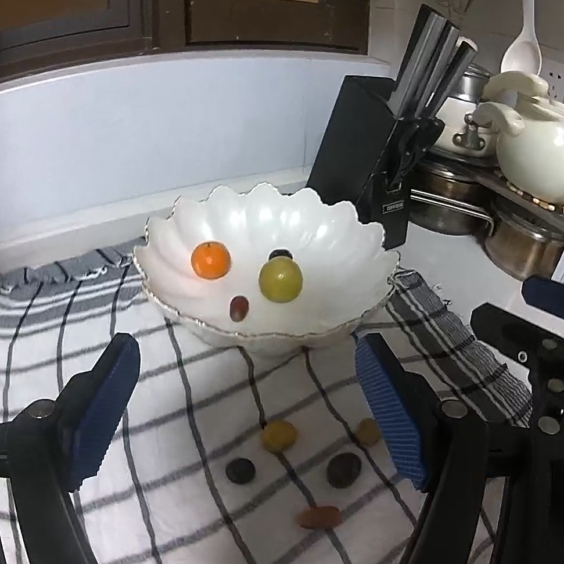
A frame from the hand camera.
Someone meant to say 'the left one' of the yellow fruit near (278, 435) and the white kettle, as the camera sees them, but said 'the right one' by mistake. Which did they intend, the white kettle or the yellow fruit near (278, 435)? The yellow fruit
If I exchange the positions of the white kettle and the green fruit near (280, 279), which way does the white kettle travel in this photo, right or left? Left
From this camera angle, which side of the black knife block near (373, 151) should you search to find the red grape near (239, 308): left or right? Left
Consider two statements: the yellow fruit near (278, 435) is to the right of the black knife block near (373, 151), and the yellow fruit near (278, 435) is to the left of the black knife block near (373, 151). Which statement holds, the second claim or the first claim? The second claim
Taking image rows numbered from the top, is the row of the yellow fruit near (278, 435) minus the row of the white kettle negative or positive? Positive
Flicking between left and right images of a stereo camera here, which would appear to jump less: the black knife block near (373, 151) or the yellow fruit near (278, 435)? The black knife block
